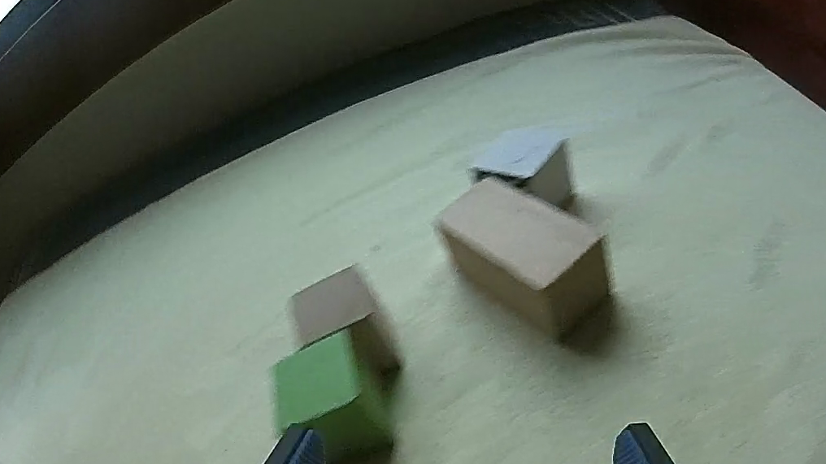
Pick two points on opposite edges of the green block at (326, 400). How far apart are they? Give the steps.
True span ≈ 3.9 cm
Endpoints: (307, 346), (346, 457)
Span in pixels = √((346 − 307)² + (457 − 346)²) = 118 px
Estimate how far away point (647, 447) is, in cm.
10.1
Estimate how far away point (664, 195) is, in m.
0.20
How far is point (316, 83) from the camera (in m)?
0.42
